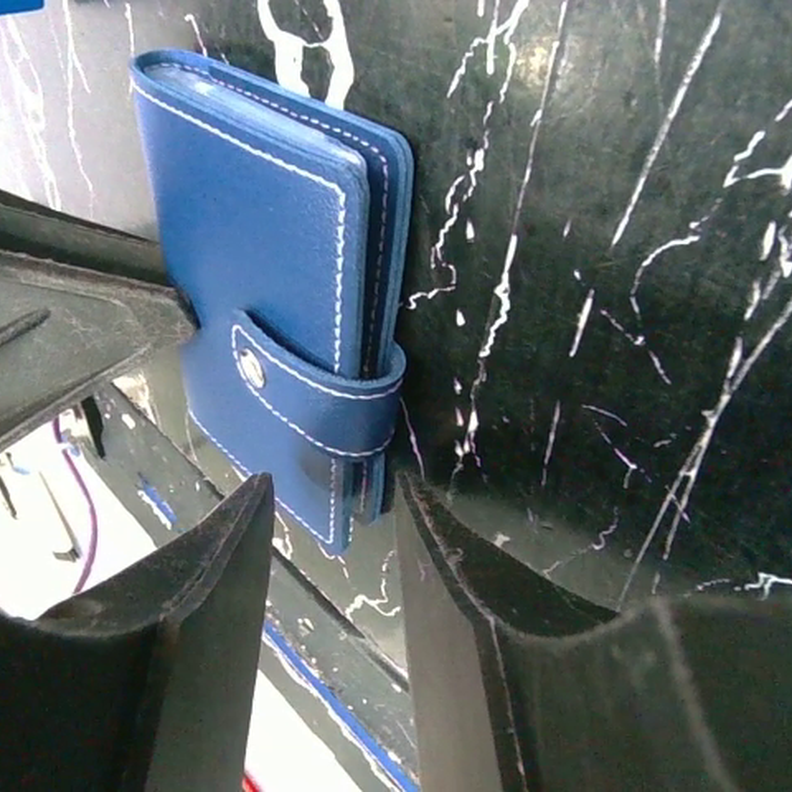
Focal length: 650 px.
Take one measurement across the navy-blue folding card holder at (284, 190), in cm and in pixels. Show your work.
Real span ≈ 10.7 cm
Edge pixels: (265, 81), (345, 546)
Span in pixels = √((345 - 265)² + (546 - 81)²) = 472 px
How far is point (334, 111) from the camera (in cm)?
11.6
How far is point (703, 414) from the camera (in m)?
0.091
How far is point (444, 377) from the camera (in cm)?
12.9
